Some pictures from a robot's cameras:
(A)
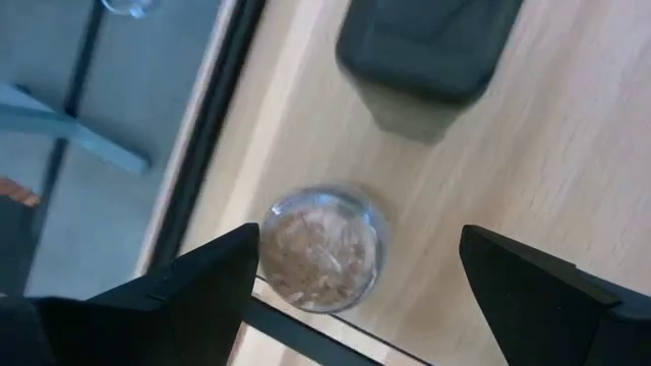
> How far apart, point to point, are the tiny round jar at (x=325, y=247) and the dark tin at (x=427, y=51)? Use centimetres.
The distance of the tiny round jar at (x=325, y=247) from the dark tin at (x=427, y=51) is about 6.1 cm.
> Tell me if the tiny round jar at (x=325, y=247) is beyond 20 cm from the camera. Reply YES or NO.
NO.
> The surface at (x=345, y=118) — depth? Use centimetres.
The range from the camera to the surface at (x=345, y=118) is 14.7 cm.
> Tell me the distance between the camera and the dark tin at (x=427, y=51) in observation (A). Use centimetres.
The dark tin at (x=427, y=51) in observation (A) appears at a camera distance of 6.3 cm.
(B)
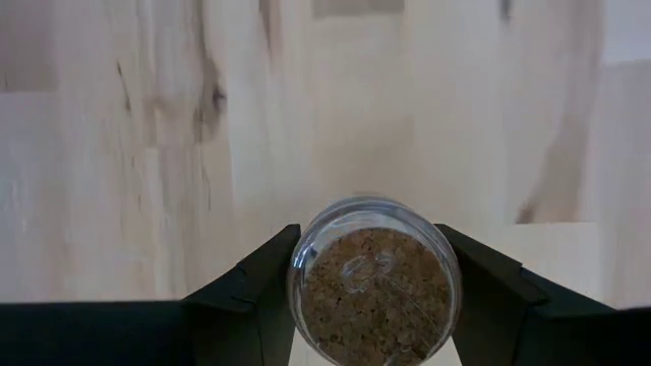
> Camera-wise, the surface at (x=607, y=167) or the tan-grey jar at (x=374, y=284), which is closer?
Comparing the surface at (x=607, y=167) and the tan-grey jar at (x=374, y=284), the smaller distance from the camera belongs to the tan-grey jar at (x=374, y=284).
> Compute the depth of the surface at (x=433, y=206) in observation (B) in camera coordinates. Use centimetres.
The depth at the surface at (x=433, y=206) in observation (B) is 15.9 cm.
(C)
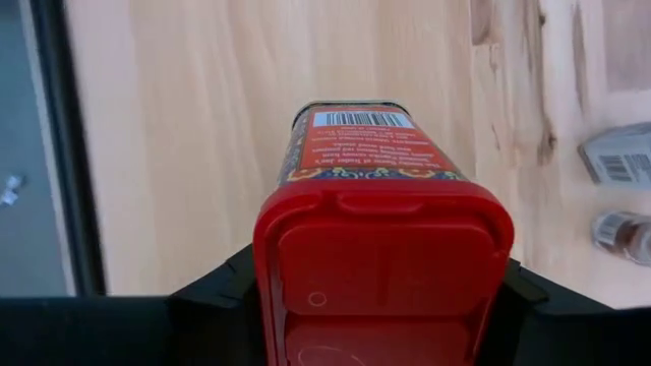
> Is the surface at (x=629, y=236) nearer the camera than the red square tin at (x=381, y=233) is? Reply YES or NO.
NO.
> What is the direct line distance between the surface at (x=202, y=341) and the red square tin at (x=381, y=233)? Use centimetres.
Taking depth into account, the surface at (x=202, y=341) and the red square tin at (x=381, y=233) are 3.2 cm apart.
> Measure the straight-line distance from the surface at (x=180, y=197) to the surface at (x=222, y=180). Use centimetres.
The surface at (x=180, y=197) and the surface at (x=222, y=180) are 4.5 cm apart.
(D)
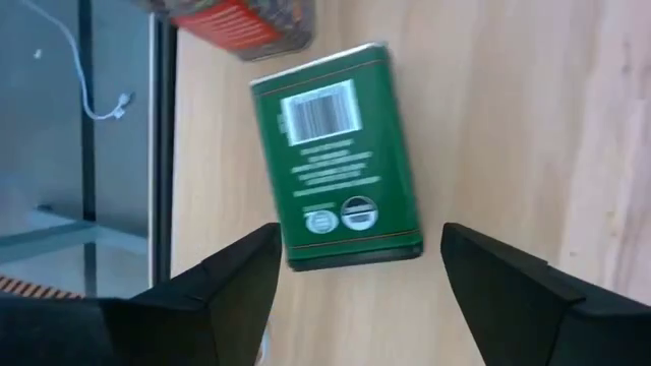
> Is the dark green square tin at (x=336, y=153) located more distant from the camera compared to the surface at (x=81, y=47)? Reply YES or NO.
NO.
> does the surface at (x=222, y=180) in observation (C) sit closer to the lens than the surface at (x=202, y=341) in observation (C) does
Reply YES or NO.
NO.
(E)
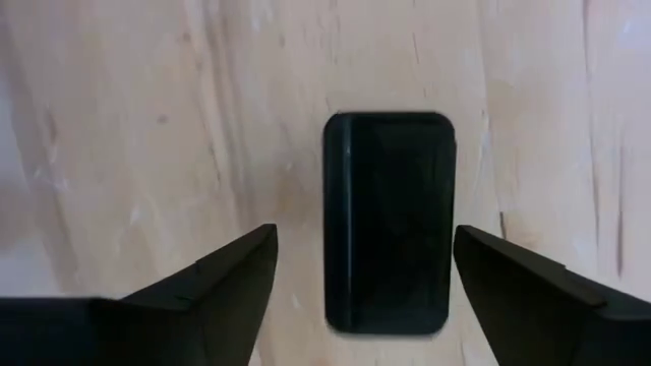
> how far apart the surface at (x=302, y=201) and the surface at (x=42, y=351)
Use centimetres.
The straight-line distance between the surface at (x=302, y=201) and the surface at (x=42, y=351) is 13.4 cm.
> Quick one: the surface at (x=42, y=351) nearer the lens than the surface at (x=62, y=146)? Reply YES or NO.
YES.
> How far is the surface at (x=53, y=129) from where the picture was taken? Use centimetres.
The surface at (x=53, y=129) sits 17.1 cm from the camera.
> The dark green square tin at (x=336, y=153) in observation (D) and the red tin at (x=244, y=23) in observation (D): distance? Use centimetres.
The dark green square tin at (x=336, y=153) in observation (D) and the red tin at (x=244, y=23) in observation (D) are 6.0 cm apart.
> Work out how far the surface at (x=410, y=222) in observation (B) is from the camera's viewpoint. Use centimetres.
Looking through the camera, the surface at (x=410, y=222) in observation (B) is about 7.6 cm away.
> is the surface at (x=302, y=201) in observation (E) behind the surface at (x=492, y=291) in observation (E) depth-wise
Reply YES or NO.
YES.
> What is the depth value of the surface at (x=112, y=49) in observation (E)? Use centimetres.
The depth at the surface at (x=112, y=49) in observation (E) is 16.4 cm.
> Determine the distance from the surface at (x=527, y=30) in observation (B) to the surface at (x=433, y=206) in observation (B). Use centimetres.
The distance of the surface at (x=527, y=30) in observation (B) from the surface at (x=433, y=206) in observation (B) is about 9.4 cm.
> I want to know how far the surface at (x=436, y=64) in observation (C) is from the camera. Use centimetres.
The estimated depth of the surface at (x=436, y=64) in observation (C) from the camera is 30.1 cm.
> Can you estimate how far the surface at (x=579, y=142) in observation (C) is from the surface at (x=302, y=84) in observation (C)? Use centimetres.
Going straight from the surface at (x=302, y=84) in observation (C) to the surface at (x=579, y=142) in observation (C) covers 25.8 cm.
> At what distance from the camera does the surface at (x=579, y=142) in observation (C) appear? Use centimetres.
In camera coordinates, the surface at (x=579, y=142) in observation (C) has a depth of 29.5 cm.
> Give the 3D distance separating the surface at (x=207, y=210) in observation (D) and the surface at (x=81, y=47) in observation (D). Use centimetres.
In the real scene, the surface at (x=207, y=210) in observation (D) and the surface at (x=81, y=47) in observation (D) are separated by 170.1 cm, point to point.
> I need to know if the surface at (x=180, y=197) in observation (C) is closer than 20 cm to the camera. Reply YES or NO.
NO.
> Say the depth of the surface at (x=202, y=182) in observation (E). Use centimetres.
From the look of it, the surface at (x=202, y=182) in observation (E) is 17.0 cm from the camera.
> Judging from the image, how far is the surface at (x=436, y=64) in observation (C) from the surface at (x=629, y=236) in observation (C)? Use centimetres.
The straight-line distance between the surface at (x=436, y=64) in observation (C) and the surface at (x=629, y=236) in observation (C) is 21.3 cm.
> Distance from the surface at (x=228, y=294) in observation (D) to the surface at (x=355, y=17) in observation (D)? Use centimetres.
The real-world distance between the surface at (x=355, y=17) in observation (D) and the surface at (x=228, y=294) in observation (D) is approximately 13.8 cm.
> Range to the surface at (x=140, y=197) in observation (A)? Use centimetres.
The distance between the lens and the surface at (x=140, y=197) in observation (A) is 124.4 cm.
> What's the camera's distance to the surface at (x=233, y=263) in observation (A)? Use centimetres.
From the lens, the surface at (x=233, y=263) in observation (A) is about 8.1 cm away.
